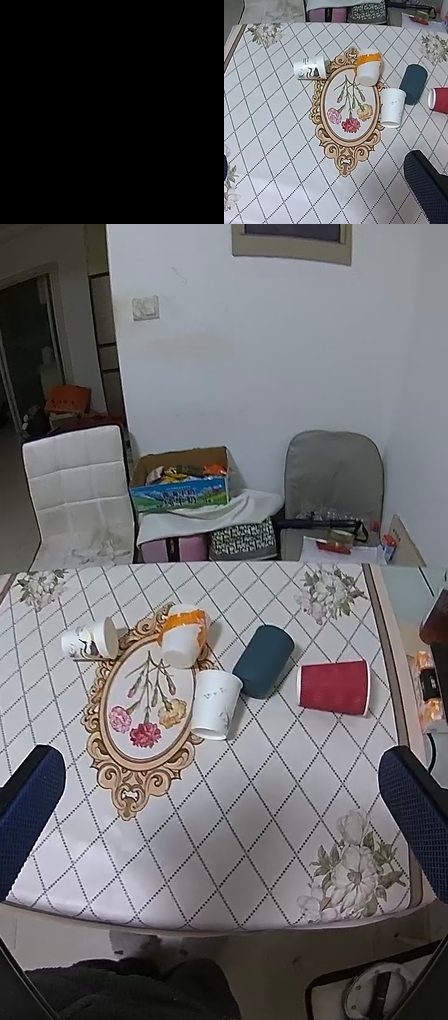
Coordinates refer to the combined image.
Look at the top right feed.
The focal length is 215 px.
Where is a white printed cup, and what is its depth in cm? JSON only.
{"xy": [310, 68], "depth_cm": 61.1}
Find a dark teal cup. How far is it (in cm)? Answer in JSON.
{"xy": [414, 78], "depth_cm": 58.3}
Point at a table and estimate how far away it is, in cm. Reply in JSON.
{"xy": [277, 166], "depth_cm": 51.1}
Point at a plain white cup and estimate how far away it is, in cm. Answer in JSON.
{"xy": [392, 106], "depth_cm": 52.8}
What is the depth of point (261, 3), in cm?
137.8
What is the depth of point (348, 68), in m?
0.672
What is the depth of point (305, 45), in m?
0.733
